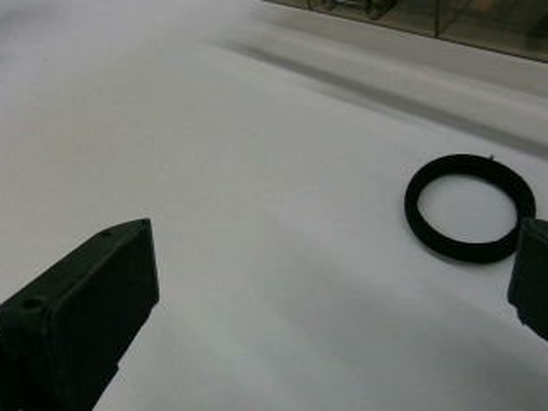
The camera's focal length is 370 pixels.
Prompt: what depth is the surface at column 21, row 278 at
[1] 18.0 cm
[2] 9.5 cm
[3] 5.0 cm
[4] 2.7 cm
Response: 1

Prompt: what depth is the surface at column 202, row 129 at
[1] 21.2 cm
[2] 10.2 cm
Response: 1

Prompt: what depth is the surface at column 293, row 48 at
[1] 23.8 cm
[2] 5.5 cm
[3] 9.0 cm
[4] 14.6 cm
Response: 1

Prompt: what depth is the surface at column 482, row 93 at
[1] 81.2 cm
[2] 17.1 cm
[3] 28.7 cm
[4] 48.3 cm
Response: 2

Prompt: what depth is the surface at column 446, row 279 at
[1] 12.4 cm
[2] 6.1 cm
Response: 1

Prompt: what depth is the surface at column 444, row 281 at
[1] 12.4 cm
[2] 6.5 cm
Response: 1

